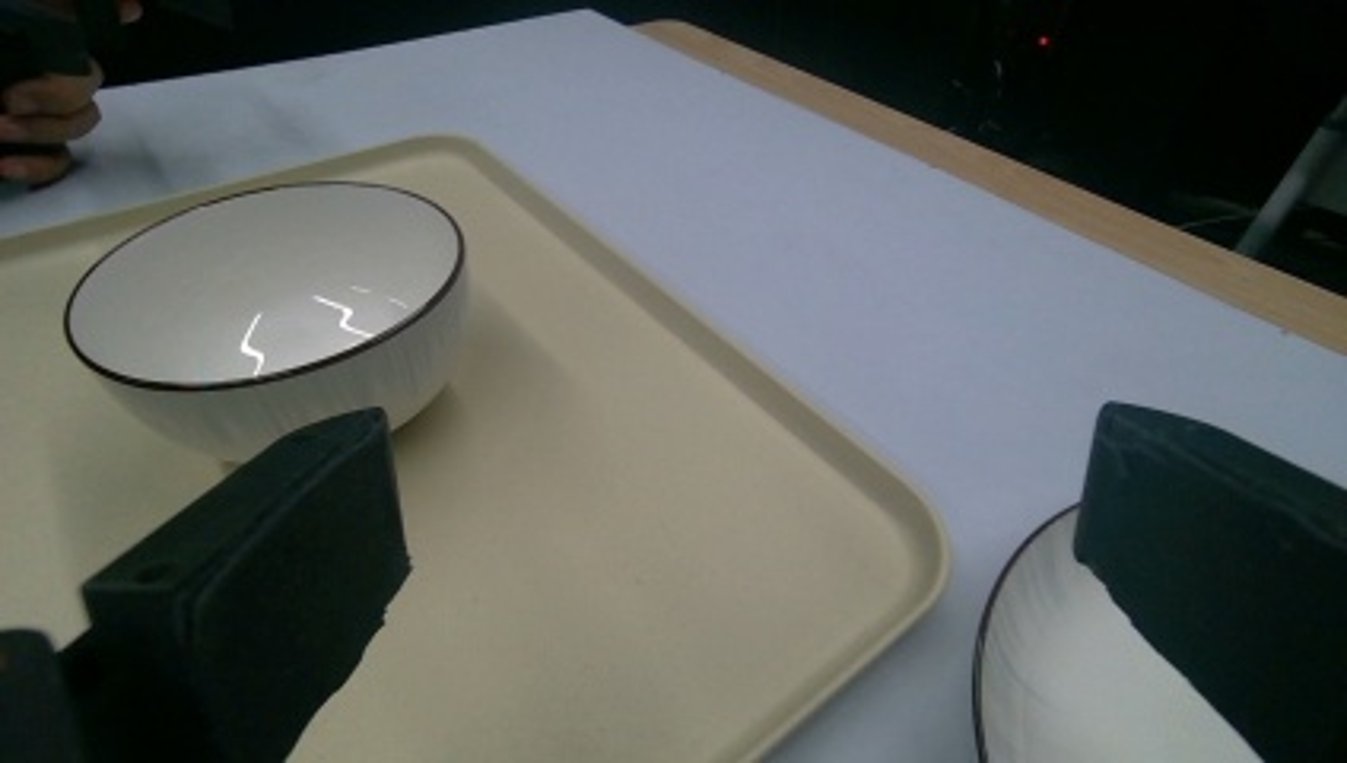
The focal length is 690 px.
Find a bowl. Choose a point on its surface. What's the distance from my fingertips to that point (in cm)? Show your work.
Where the fingertips would meet: pixel (727, 421), depth ≈ 11.2 cm
Bowl: pixel (271, 300), depth ≈ 25.4 cm
Ahead = object depth − fingertip depth = 25.4 − 11.2 = 14.2 cm
Right of the fingertips ≈ -15.7 cm
Down from the fingertips ≈ -3.6 cm
Distance = √(ahead² + right² + down²) = √(14.2² + (-15.7)² + (-3.6)²) = 21.5 cm
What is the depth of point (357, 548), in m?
0.075
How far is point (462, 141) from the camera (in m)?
0.414
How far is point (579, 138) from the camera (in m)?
0.453
